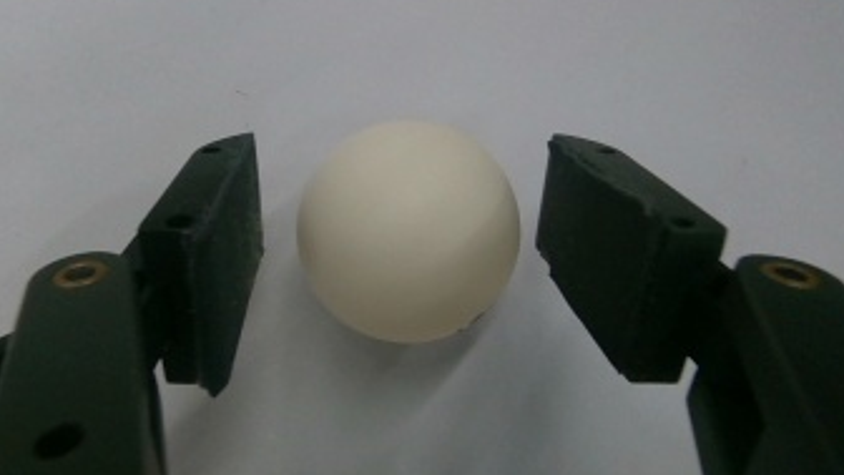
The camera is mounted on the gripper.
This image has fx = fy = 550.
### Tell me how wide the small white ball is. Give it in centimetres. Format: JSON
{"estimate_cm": 3.5}

